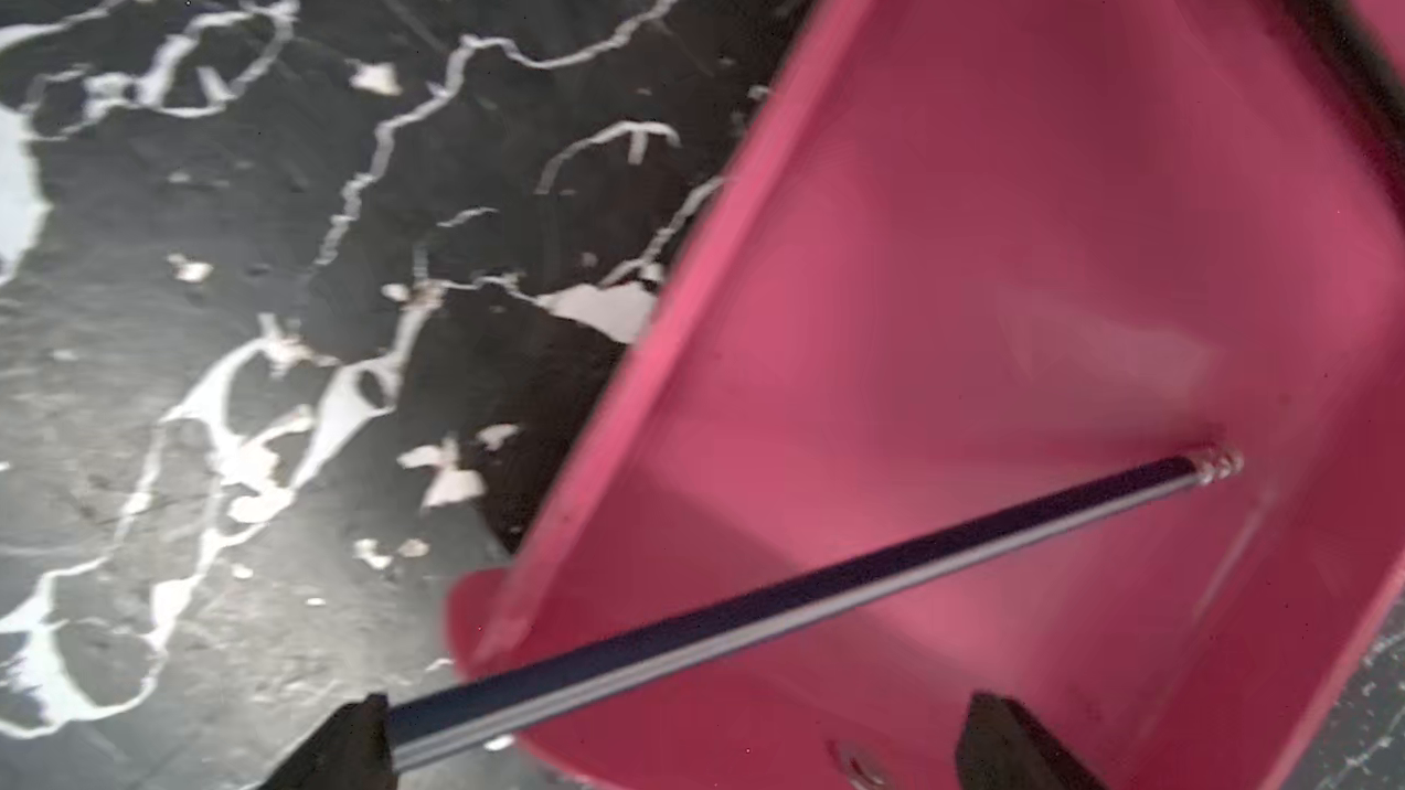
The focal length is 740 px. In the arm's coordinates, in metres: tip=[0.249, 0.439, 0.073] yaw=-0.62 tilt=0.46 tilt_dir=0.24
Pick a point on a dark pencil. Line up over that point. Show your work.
Dark pencil: at (800, 596)
Where the gripper would land: (665, 691)
Error right in the picture: about 0.023 m
Error up in the picture: about 0.008 m
Picture right, in the arm's axes = (cos(yaw), sin(yaw)) = (cos(-0.62), sin(-0.62)) = (0.814, -0.581)
Picture up, in the arm's axes = (-sin(yaw), cos(yaw)) = (0.581, 0.814)
Move = error right * picture right + error up * picture up = 0.023 * (0.814, -0.581) + 0.008 * (0.581, 0.814) = (0.023, -0.007) m
New position = tip + move = (0.249, 0.439) + (0.023, -0.007) = (0.272, 0.432) m
Length of the move = sqrt(0.023^2 + (-0.007)^2) = 0.024 m
Lined up already (within 0.02 m)? 0.024 >= 0.02, so no
